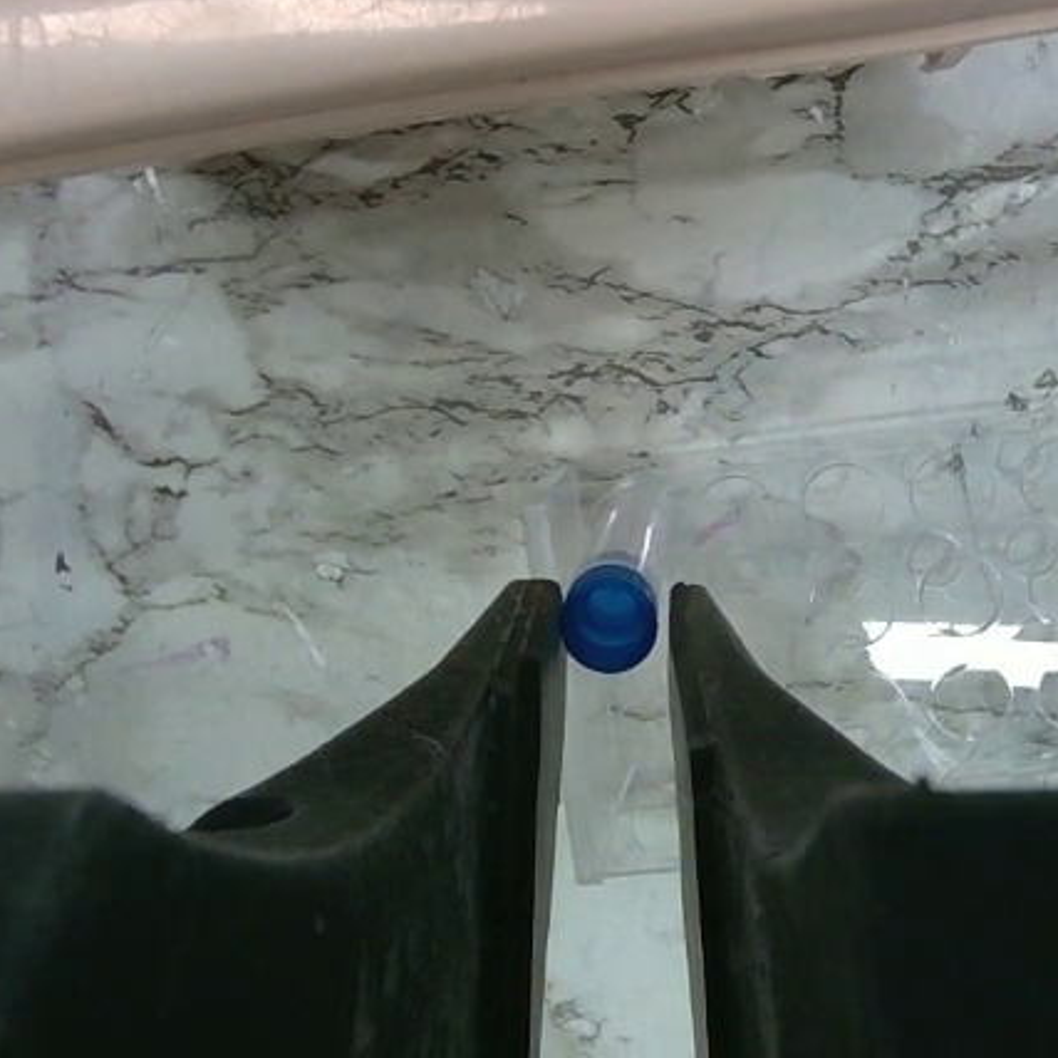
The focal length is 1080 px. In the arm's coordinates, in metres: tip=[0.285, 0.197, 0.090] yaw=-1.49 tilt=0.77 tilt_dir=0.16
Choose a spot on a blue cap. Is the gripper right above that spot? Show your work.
Blue cap: at (610, 615)
Going straight down, the gripper lands at: (614, 606)
Gap right in the image ≈ 0.001 m
Gap up in the image ≈ 0.002 m
Image right, in the arm's axes = (cos(yaw), sin(yaw)) = (cos(-1.49), sin(-1.49)) = (0.081, -0.997)
Image up, in the arm's axes = (-sin(yaw), cos(yaw)) = (0.997, 0.081)
Move = gap right × image right + gap up × image up = 0.001 × (0.081, -0.997) + 0.002 × (0.997, 0.081) = (0.002, -0.001) m
Goal = tip + move = (0.285, 0.197) + (0.002, -0.001) = (0.287, 0.196) m
Length of the move = √(0.002² + (-0.001)²) = 0.002 m
Lined up (within 0.02 m)? 0.002 < 0.02, so yes
